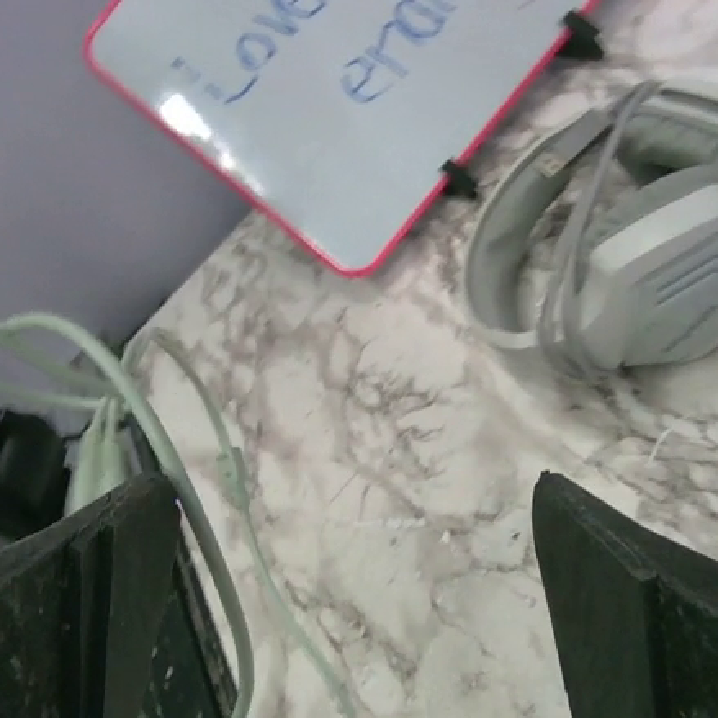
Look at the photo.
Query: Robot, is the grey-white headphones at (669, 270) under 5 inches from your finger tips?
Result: No
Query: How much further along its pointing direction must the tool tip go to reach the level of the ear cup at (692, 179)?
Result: 8.3 inches
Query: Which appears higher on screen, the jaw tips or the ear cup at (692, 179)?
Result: The ear cup at (692, 179)
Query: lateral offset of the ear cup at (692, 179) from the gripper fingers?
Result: 6.1 inches to the right
